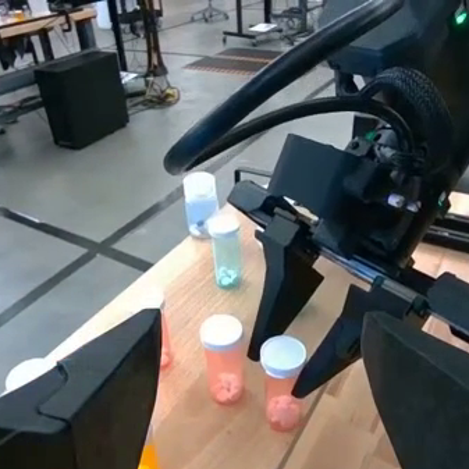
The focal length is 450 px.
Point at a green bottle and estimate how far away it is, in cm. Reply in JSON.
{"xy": [226, 251], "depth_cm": 38.5}
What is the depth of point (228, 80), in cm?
456.8
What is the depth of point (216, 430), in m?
0.29
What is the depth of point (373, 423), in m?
0.45
